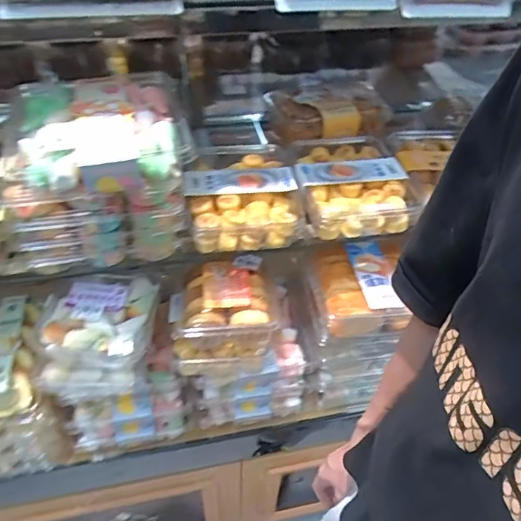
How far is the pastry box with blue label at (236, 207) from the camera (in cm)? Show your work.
Endpoints: (186, 202), (301, 202)
Actual size ≈ 17.4 cm
Size in the image = 301 - 186 = 115 px
Focal length ≈ 480 px
Depth = focal length · actual size / size in the image = 480 · 17.4 / 115 = 72.6 cm
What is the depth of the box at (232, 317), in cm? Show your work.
Endpoints: (225, 259), (225, 375)
Actual size ≈ 17.9 cm
Size in the image = 375 - 259 = 116 px
Depth = focal length · actual size / size in the image = 480 · 17.9 / 116 = 74.1 cm
